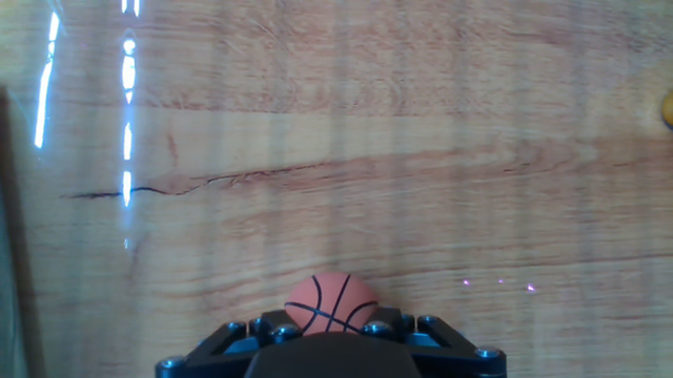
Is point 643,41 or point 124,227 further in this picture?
point 643,41

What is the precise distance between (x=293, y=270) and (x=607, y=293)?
200 millimetres

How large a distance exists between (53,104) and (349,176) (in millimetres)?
196

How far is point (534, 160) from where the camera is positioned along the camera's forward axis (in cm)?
31.4

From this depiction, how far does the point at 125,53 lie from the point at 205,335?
0.189 meters

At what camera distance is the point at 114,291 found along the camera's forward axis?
0.962 feet

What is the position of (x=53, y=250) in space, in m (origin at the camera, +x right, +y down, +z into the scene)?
(-0.177, 0.041, 0.295)

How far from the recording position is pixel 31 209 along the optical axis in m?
0.297

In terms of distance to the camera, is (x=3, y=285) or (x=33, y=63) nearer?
(x=3, y=285)

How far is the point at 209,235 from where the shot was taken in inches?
11.80

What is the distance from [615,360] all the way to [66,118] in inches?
14.98

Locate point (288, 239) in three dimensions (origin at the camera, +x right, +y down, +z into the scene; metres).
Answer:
(-0.032, 0.035, 0.301)

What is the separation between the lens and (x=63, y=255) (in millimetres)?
294

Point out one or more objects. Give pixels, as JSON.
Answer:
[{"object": "basketball", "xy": [331, 302]}]

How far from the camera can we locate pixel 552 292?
0.997 feet

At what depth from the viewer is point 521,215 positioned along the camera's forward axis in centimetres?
30.9

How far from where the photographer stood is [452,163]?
312 millimetres
